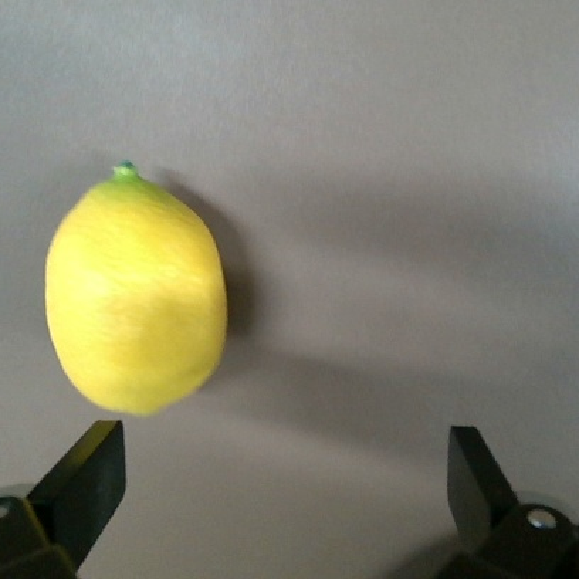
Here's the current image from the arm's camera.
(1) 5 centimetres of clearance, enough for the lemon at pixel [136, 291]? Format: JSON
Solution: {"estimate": false}
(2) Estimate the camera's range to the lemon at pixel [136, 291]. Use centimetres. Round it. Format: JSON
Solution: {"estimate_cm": 18}
